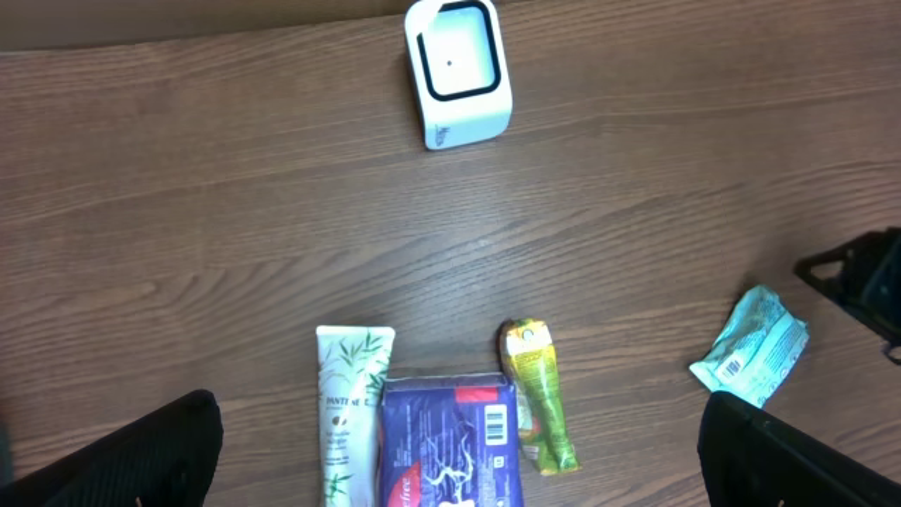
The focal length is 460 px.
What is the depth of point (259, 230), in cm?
45.8
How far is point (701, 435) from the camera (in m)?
0.088
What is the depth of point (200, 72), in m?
0.480
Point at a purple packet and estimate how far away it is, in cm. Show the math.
Location: (448, 414)
Opposite edges: (383, 440), (517, 440)
Size in pixels = 517 - 383 = 134 px
Physical size: about 11.6 cm
Distance from the camera = focal length * physical size / size in pixels = 460 * 11.6 / 134 = 39.8 cm
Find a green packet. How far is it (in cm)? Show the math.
Location: (527, 345)
Opposite edges: (520, 320), (554, 474)
Size in pixels = sqrt((554 - 520)^2 + (474 - 320)^2) = 158 px
Physical size: about 14.4 cm
Distance from the camera = focal length * physical size / size in pixels = 460 * 14.4 / 158 = 41.9 cm
